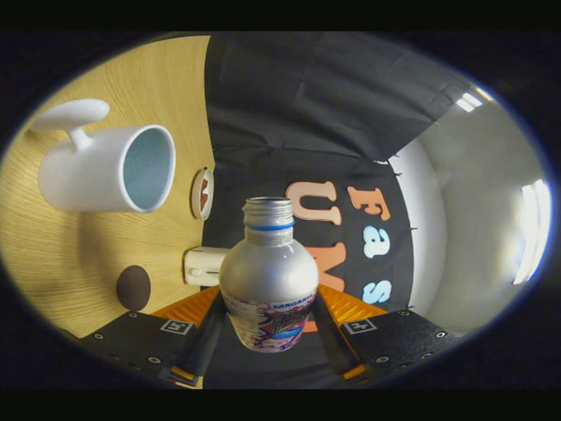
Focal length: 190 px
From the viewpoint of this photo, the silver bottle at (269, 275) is 10 cm away.
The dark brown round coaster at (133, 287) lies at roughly 21 cm from the camera.
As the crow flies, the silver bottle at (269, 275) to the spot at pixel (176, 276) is 48 cm.
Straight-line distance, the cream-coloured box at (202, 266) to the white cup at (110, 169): 52 cm.
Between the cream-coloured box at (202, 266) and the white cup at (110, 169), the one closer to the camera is the white cup.
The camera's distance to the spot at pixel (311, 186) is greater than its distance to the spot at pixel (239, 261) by 97 cm.
